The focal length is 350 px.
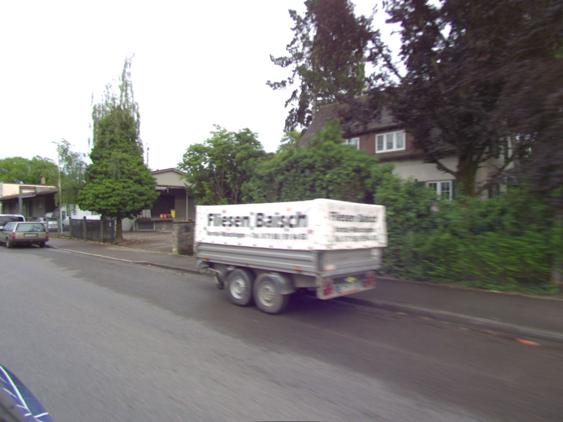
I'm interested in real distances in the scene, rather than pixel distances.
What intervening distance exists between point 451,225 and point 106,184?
17658mm

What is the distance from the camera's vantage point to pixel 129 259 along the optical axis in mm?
14179

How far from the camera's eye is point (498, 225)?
26.1 ft

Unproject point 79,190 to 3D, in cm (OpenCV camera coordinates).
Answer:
(-1122, -111, 1988)

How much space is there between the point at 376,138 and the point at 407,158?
225 cm

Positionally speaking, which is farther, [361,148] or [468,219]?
[361,148]

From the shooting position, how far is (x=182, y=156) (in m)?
15.7

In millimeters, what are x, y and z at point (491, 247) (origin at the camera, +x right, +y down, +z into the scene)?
(4183, 700, 6886)

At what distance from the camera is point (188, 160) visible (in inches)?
639

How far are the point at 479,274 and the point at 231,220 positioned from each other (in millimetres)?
5192

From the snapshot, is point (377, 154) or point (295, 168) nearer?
point (377, 154)

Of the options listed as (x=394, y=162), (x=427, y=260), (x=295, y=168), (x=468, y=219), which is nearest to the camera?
(x=468, y=219)

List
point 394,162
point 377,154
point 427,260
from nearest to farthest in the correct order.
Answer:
1. point 427,260
2. point 377,154
3. point 394,162

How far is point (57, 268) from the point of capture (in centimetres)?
1151

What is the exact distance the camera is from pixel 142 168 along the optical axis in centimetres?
2120

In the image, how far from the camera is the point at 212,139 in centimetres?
1506

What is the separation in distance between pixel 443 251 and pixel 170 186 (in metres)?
36.5

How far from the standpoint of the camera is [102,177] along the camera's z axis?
19872 millimetres

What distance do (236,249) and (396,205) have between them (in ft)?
13.2

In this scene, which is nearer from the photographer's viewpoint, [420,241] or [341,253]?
[341,253]

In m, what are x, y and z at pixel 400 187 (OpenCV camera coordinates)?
(2.83, -0.53, 8.26)

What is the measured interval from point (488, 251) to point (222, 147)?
1056 centimetres

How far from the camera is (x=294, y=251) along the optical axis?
5246 millimetres
